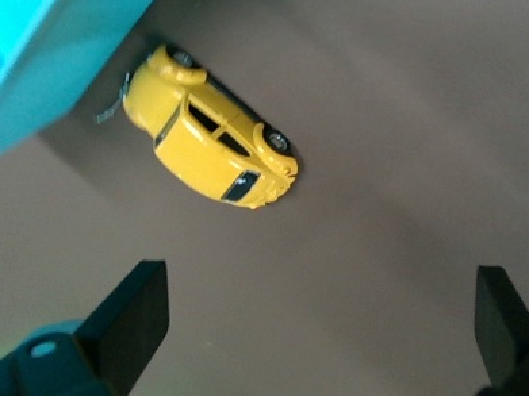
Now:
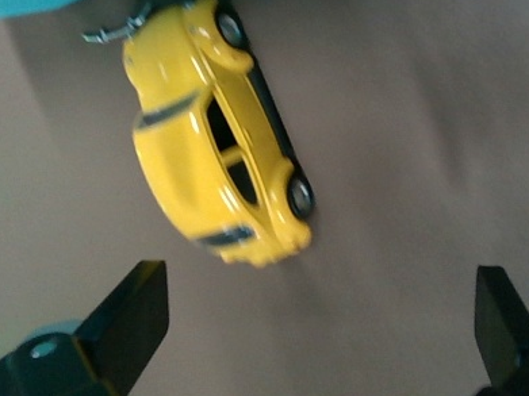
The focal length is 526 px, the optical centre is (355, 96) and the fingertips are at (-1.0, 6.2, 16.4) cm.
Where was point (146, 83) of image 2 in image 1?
[147, 118]
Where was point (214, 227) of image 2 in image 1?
[231, 183]
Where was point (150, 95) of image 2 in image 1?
[153, 124]
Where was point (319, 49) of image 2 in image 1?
[241, 43]
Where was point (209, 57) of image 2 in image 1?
[176, 82]
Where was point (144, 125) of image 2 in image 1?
[158, 143]
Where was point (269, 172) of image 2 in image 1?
[249, 133]
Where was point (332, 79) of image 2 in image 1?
[258, 58]
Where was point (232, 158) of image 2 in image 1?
[219, 133]
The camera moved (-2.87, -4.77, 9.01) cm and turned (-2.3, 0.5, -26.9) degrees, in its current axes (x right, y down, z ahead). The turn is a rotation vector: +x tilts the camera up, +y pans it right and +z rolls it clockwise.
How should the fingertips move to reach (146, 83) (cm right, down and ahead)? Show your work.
In image 1: (147, 118)
Lens distortion: small
Without the rotation = (147, 118) rotated by (2.3, -0.5, 26.9) degrees = (159, 0)
Disparity in y = 0 - 83 = -83 px
Pixels from centre = 0 - 96 = -96 px
Depth = (focal length * move down - pixels from centre * move ahead) / disparity = (526 * (-4.77) - (-96) * 9.01) / (-83) = (-2509.02 - (-864.96)) / (-83) = -1644.06 / (-83) = 19.8 cm
Right of the camera = (x - centre x) * depth / focal length = (146 - 355) * 19.8 / 526 = -7.9 cm
Down from the camera = (y - centre y) * depth / focal length = (83 - 96) * 19.8 / 526 = -0.5 cm
Offset = (right, down, depth) - fingertips = (-7.9, -0.5, 19.8) - (-1.0, 6.2, 16.4) = (-6.9, -6.7, 3.4) cm
Would closing now pinch that exact spot? no
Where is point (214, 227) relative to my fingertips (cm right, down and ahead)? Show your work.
In image 1: (231, 183)
Lens distortion: small
Without the rotation = (231, 183) rotated by (2.3, -0.5, 26.9) degrees = (206, 96)
Disparity in y = 96 - 227 = -131 px
Pixels from centre = 96 - 96 = 0 px
Depth = (focal length * move down - pixels from centre * move ahead) / disparity = (526 * (-4.77) - 0 * 9.01) / (-131) = (-2509.02 - 0) / (-131) = -2509.02 / (-131) = 19.2 cm
Right of the camera = (x - centre x) * depth / focal length = (214 - 355) * 19.2 / 526 = -5.1 cm
Down from the camera = (y - centre y) * depth / focal length = (227 - 96) * 19.2 / 526 = 4.8 cm
Offset = (right, down, depth) - fingertips = (-5.1, 4.8, 19.2) - (-1.0, 6.2, 16.4) = (-4.1, -1.4, 2.8) cm
Would closing now pinch that exact spot? no
